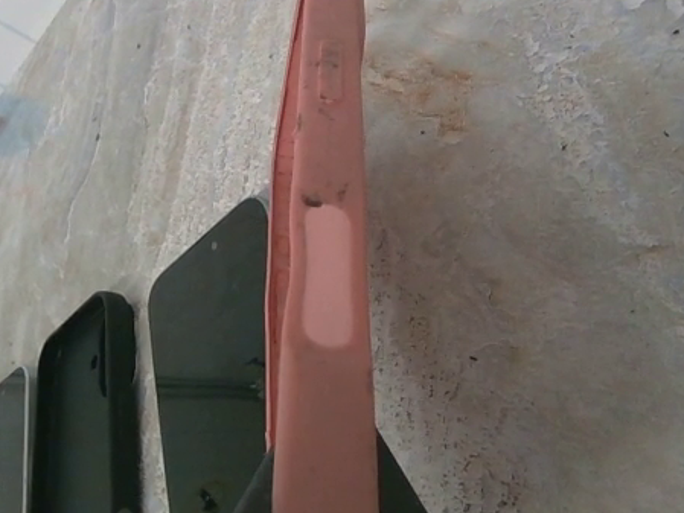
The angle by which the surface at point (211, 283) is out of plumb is 89°.
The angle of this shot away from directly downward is 44°.
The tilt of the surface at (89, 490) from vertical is 88°.
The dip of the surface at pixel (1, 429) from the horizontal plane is 2°.
